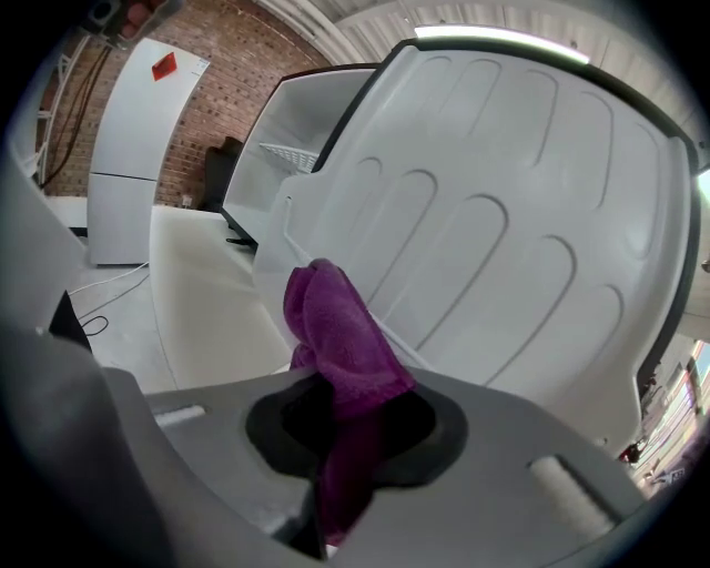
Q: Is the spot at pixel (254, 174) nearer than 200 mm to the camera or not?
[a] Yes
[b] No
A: [b]
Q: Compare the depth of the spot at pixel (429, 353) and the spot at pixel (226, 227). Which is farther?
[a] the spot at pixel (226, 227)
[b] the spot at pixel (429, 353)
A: [a]
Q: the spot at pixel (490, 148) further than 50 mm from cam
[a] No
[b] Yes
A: [b]
